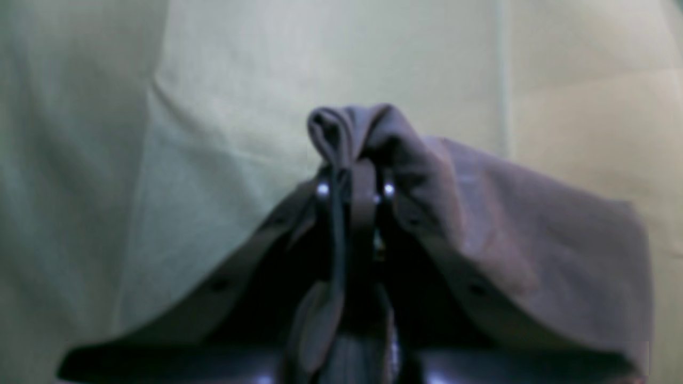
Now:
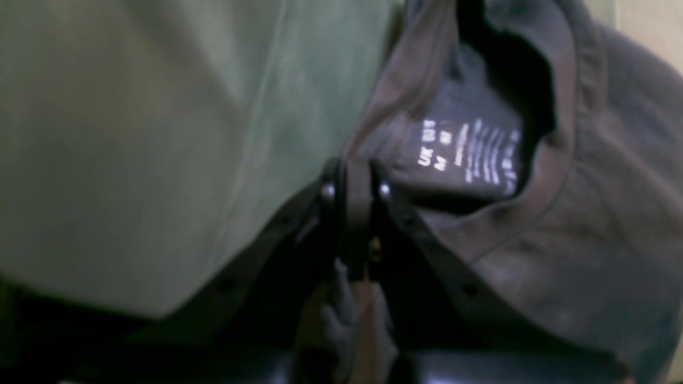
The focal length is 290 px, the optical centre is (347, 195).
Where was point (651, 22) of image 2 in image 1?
[551, 106]
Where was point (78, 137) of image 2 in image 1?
out of view
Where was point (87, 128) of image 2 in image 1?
out of view
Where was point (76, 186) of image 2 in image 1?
out of view
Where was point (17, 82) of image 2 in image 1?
out of view
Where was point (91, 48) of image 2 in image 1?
out of view
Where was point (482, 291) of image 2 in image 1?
on the gripper
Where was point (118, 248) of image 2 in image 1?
out of view
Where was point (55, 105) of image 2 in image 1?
out of view
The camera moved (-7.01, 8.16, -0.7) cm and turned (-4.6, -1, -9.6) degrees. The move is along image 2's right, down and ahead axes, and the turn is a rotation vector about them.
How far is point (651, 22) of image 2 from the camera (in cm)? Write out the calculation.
Match in image 1: (551, 106)
Lens distortion: too large to triangulate
Depth by eye: about 23.2 cm
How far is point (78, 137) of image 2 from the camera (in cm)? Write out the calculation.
Match in image 1: out of view, so can't triangulate
Depth by eye: about 13.7 cm
